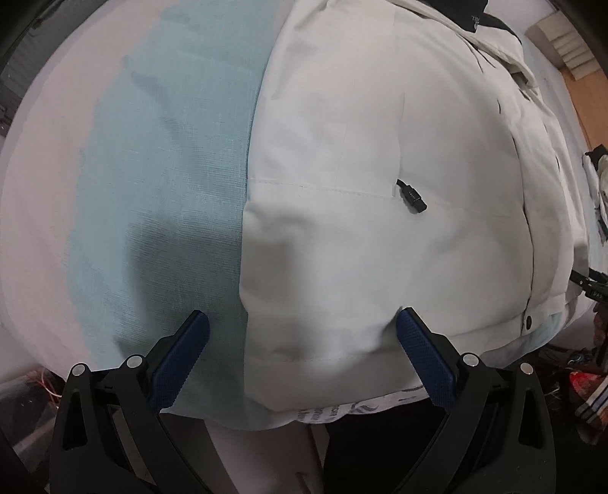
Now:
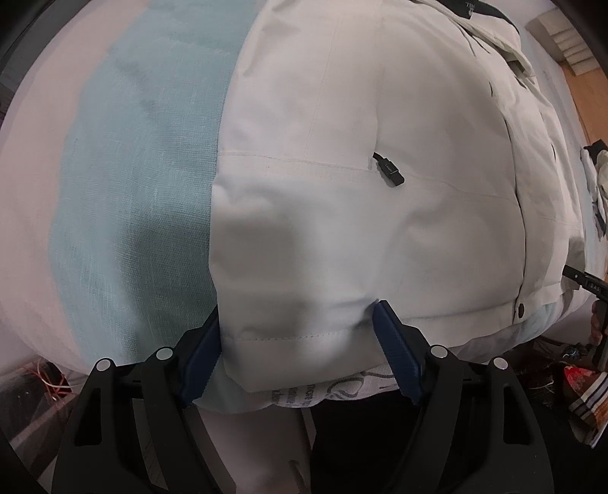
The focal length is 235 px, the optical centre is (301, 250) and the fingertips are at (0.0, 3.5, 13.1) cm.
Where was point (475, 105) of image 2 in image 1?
[486, 124]
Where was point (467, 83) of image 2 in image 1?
[477, 102]
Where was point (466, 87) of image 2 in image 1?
[476, 106]
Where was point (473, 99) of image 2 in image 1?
[483, 118]
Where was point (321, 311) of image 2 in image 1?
[349, 333]
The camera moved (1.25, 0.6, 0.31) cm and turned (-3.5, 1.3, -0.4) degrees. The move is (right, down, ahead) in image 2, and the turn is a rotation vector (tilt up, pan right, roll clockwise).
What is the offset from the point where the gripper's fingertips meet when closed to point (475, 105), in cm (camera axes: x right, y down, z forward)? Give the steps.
In image 1: (486, 124)
Lens distortion: too large to triangulate
Depth ≈ 13.6 cm
Right of the camera ≈ 15.8 cm
Down from the camera ≈ -13.2 cm
From the fingertips = (right, down, depth) − fingertips = (15.8, -13.2, 13.6) − (0.0, 3.5, 13.1) = (15.8, -16.7, 0.5) cm
Is that point where the fingertips would close? no
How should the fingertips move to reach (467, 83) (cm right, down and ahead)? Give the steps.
In image 1: (477, 102)
Lens distortion: too large to triangulate
Depth ≈ 13.7 cm
Right of the camera ≈ 15.9 cm
Down from the camera ≈ -16.0 cm
From the fingertips = (right, down, depth) − fingertips = (15.9, -16.0, 13.7) − (0.0, 3.5, 13.1) = (15.9, -19.5, 0.6) cm
Is that point where the fingertips would close? no
